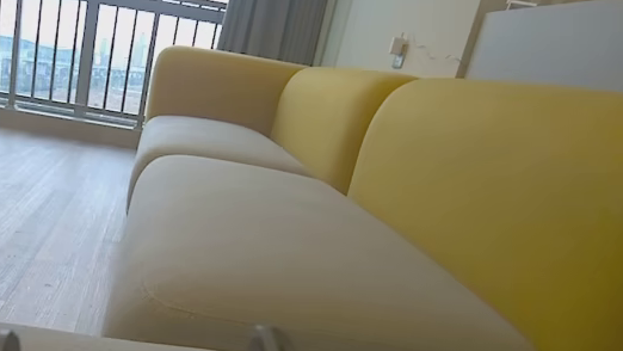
The point at x=56, y=12 has a depth from the camera of 3.8 m.
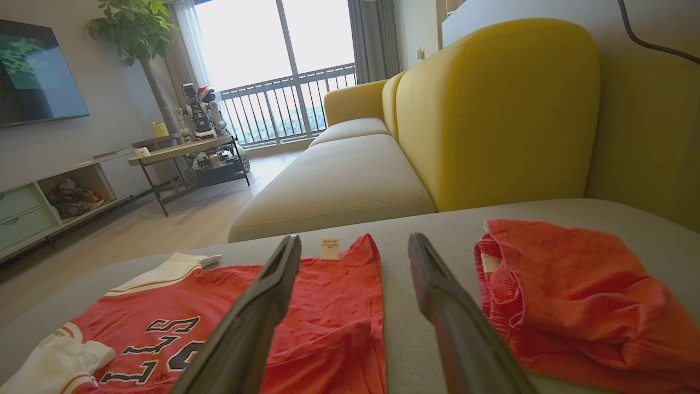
The yellow backrest at pixel x=491, y=109 has a depth from the camera of 0.5 m.
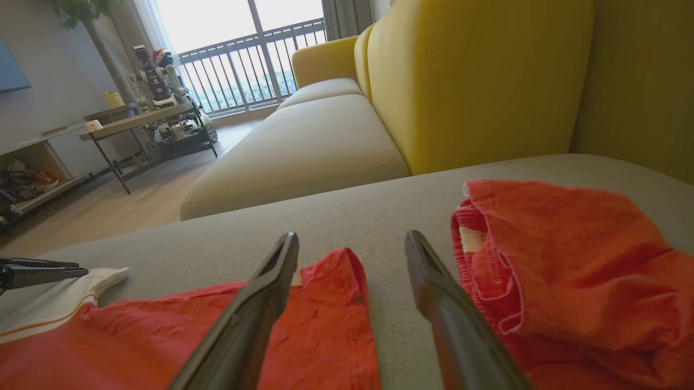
The hem at pixel x=326, y=325 has a depth from the camera of 0.2 m.
